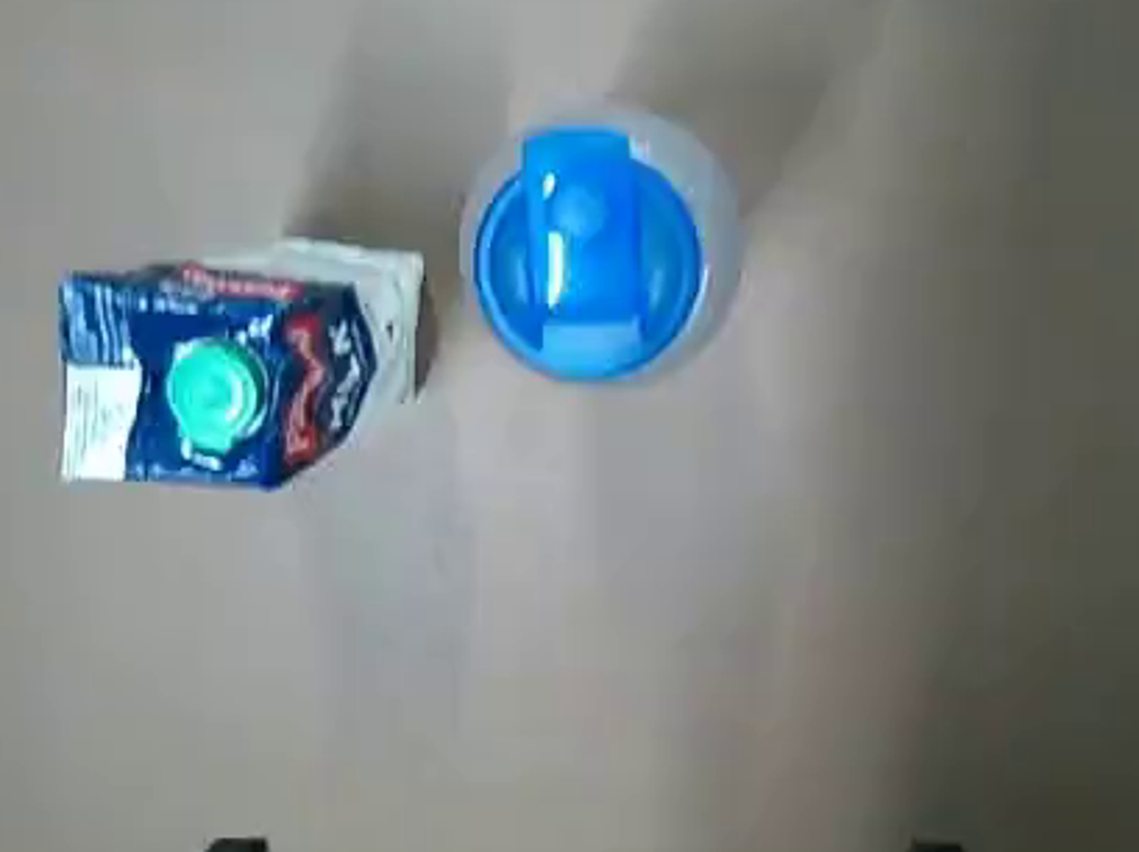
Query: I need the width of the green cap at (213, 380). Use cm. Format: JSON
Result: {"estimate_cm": 3.4}
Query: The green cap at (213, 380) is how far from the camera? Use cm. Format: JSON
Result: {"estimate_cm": 36.1}
